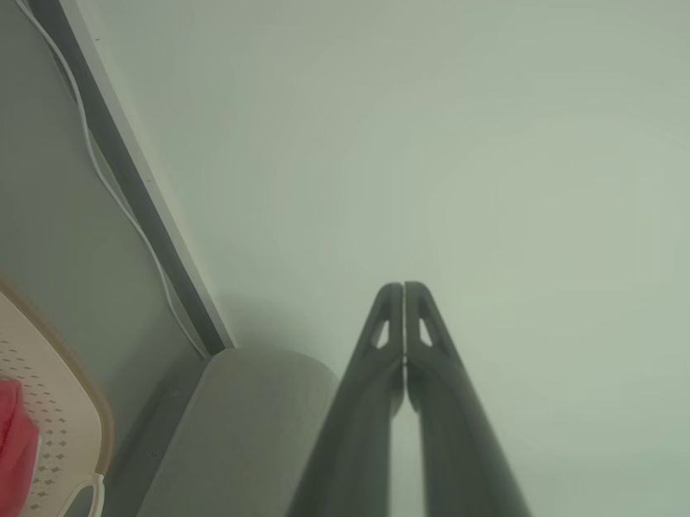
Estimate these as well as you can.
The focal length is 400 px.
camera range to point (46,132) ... 613 millimetres
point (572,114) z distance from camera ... 535 millimetres
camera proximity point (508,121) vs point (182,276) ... point (508,121)
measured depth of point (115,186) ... 726 millimetres
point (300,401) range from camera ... 673 millimetres
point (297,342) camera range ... 908 millimetres
